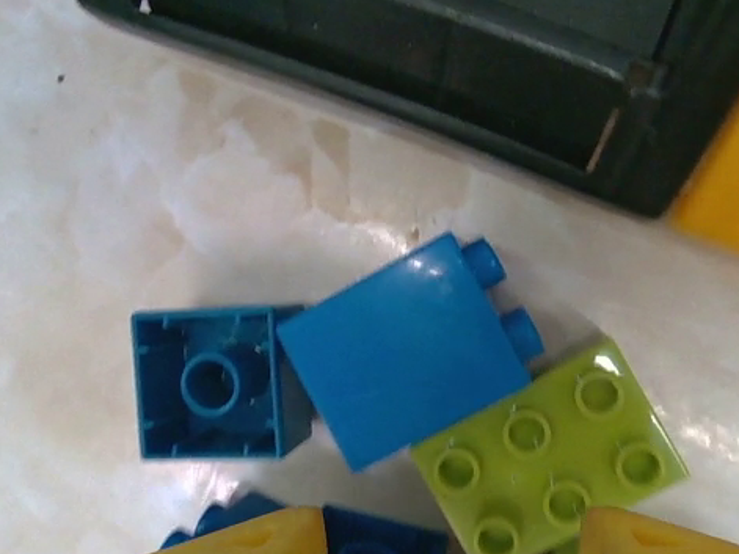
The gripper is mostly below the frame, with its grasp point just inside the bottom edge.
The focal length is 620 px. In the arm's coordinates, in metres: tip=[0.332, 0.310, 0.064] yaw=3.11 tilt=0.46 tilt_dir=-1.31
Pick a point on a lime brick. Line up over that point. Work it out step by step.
Lime brick: at (576, 443)
Going straight down, the gripper lands at: (474, 477)
Gap right in the picture ≈ 0.021 m
Gap up in the picture ≈ 0.007 m
Picture right, in the arm's axes = (cos(yaw), sin(yaw)) = (cos(3.11), sin(3.11)) = (-1.000, 0.032)
Picture up, in the arm's axes = (-sin(yaw), cos(yaw)) = (-0.032, -1.000)
Move = gap right × picture right + gap up × picture up = 0.021 × (-1.000, 0.032) + 0.007 × (-0.032, -1.000) = (-0.021, -0.006) m
Goal = tip + move = (0.332, 0.310) + (-0.021, -0.006) = (0.311, 0.304) m
Distance to move = √((-0.021)² + (-0.006)²) = 0.022 m
Lined up before moving (within 0.02 m)? 0.022 ≥ 0.02, so no
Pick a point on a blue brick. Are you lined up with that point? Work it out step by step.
Blue brick: at (408, 352)
Going straight down, the gripper lands at: (474, 477)
Gap right in the picture ≈ -0.011 m
Gap up in the picture ≈ 0.026 m
Picture right, in the arm's axes = (cos(yaw), sin(yaw)) = (cos(3.11), sin(3.11)) = (-1.000, 0.032)
Picture up, in the arm's axes = (-sin(yaw), cos(yaw)) = (-0.032, -1.000)
Move = gap right × picture right + gap up × picture up = -0.011 × (-1.000, 0.032) + 0.026 × (-0.032, -1.000) = (0.010, -0.026) m
Goal = tip + move = (0.332, 0.310) + (0.010, -0.026) = (0.342, 0.284) m
Distance to move = √(0.010² + (-0.026)²) = 0.028 m
Lined up (within 0.02 m)? 0.028 ≥ 0.02, so no
